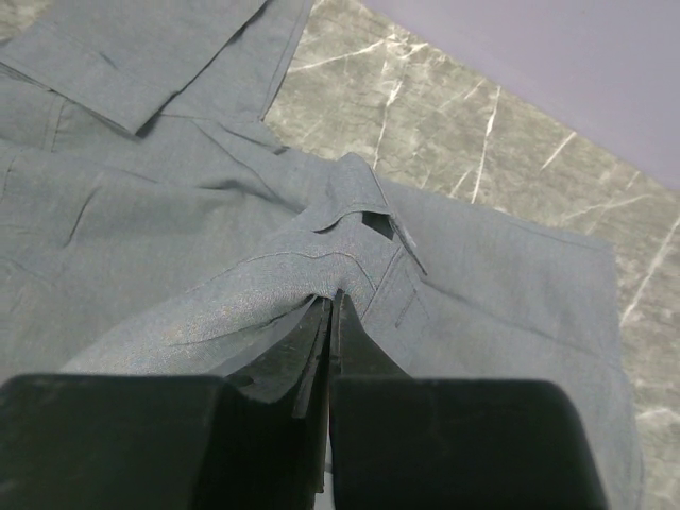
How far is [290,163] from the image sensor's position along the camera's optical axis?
34.0 cm

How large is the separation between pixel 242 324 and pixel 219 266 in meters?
0.16

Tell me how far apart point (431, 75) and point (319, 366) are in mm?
382

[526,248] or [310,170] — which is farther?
[526,248]

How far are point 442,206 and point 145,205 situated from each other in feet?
0.80

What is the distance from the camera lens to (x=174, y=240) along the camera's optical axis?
313 millimetres

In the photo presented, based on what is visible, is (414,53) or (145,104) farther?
(414,53)

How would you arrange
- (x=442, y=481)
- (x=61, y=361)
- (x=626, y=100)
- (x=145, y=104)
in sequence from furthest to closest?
(x=626, y=100) > (x=145, y=104) > (x=61, y=361) > (x=442, y=481)

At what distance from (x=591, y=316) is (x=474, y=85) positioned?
0.25 metres

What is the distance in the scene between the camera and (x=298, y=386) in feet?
0.24

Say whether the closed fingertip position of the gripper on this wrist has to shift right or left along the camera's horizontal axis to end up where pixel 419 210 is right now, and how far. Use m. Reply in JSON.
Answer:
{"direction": "right", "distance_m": 0.067}

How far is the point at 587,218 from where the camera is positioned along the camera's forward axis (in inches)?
15.95

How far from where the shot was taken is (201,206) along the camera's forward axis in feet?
1.05

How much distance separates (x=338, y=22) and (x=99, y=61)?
0.21 metres

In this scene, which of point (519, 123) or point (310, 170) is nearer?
point (310, 170)

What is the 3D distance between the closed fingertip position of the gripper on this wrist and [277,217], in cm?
19.6

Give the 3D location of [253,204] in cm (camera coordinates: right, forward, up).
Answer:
(-7.5, 33.2, 3.8)

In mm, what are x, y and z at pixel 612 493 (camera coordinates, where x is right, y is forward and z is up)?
(220, 344, -200)

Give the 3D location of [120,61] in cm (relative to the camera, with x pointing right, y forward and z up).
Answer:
(-18.5, 33.7, 15.6)

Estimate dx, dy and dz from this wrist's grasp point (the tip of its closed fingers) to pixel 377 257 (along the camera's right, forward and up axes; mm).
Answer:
(18, 26, 16)

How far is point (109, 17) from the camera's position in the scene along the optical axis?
1.131ft

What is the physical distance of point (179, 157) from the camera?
329 mm

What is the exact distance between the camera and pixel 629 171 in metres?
0.43

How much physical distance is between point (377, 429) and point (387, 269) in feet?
0.48

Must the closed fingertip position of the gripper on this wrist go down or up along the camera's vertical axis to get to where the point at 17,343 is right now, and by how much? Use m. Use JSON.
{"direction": "down", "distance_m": 0.041}

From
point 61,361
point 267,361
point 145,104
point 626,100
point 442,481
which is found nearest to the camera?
point 442,481

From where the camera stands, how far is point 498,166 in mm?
396
